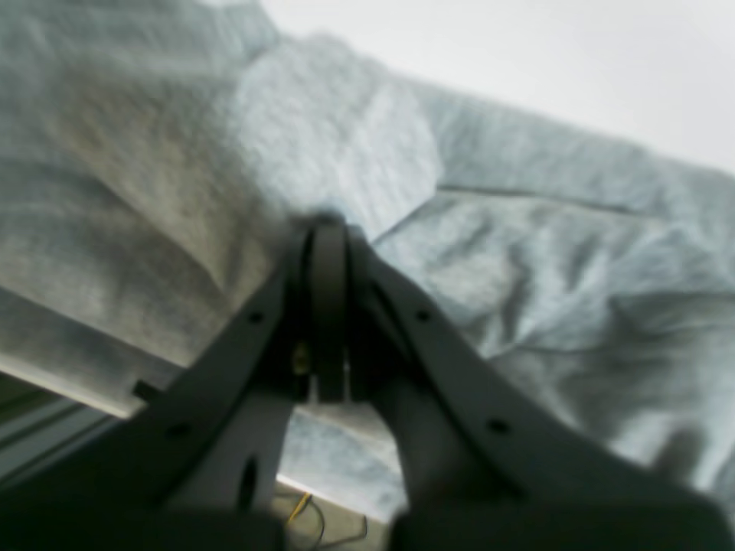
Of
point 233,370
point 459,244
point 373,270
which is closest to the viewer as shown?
point 233,370

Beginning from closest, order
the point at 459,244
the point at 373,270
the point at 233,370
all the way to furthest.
the point at 233,370, the point at 373,270, the point at 459,244

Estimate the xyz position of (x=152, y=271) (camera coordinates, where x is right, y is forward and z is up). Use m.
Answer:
(-0.077, 0.146, 0.002)

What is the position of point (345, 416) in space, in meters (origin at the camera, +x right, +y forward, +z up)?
(-0.008, 0.151, -0.051)

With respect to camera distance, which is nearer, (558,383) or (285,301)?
(285,301)

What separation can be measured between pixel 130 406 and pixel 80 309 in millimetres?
40

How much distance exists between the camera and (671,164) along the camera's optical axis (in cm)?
15.3

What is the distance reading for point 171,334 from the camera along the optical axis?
0.15 meters

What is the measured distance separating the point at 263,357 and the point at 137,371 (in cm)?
10.1

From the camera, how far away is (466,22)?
0.492 feet

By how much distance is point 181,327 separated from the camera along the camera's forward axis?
14.6 cm

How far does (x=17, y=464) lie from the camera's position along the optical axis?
260 mm

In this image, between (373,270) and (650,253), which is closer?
(373,270)

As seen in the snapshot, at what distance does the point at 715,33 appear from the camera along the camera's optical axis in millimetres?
153

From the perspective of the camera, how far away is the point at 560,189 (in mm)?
152

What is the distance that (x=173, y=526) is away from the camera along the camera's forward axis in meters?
0.04

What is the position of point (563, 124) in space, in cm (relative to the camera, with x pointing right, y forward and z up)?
(6.9, 15.2, 5.3)

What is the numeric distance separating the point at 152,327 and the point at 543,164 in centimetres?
15.0

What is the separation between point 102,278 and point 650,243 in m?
0.18

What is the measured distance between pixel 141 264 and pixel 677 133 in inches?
7.69

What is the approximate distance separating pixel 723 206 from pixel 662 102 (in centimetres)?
4.1

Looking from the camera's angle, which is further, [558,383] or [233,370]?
[558,383]

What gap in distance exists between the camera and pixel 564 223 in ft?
0.46
